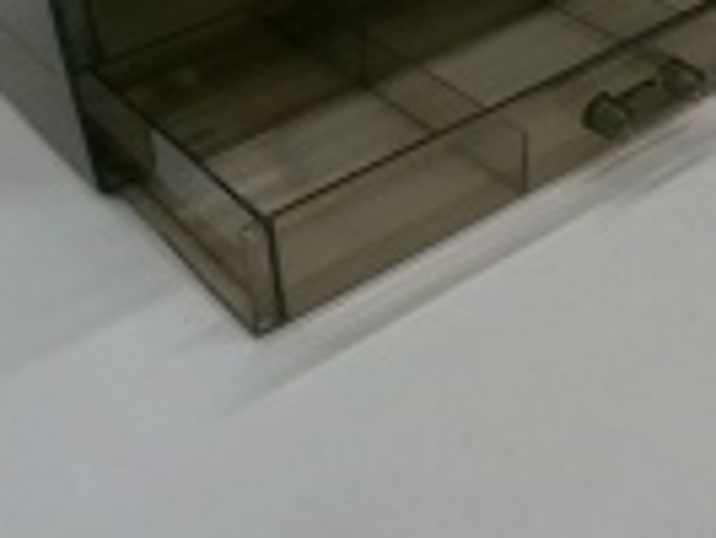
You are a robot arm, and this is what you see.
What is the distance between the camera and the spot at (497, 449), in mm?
234 mm.
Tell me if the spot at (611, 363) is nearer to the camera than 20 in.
Yes.
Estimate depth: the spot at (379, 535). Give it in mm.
221 mm.
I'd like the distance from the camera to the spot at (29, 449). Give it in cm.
24.5 cm.
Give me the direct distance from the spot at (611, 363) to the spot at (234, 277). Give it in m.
0.086 m.
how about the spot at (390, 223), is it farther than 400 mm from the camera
No.
